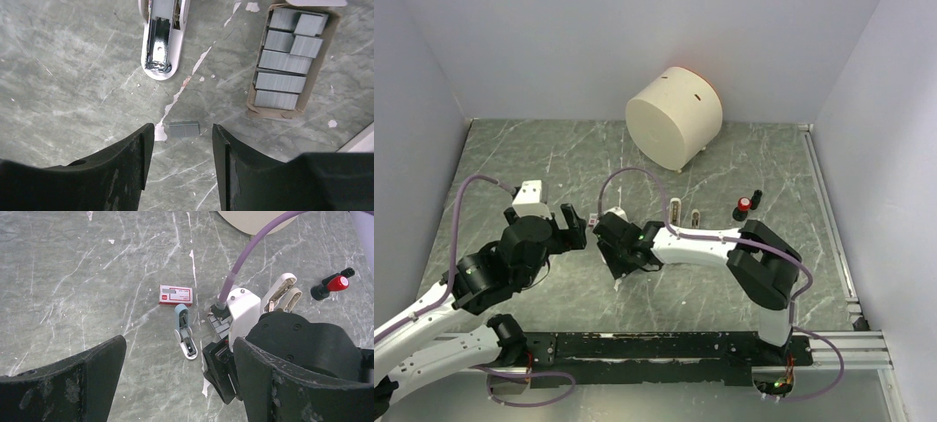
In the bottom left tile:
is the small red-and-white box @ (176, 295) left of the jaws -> Yep.
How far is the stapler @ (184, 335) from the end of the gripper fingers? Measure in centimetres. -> Approx. 22.1cm.
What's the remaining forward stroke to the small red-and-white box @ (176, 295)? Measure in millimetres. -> Approx. 201mm.
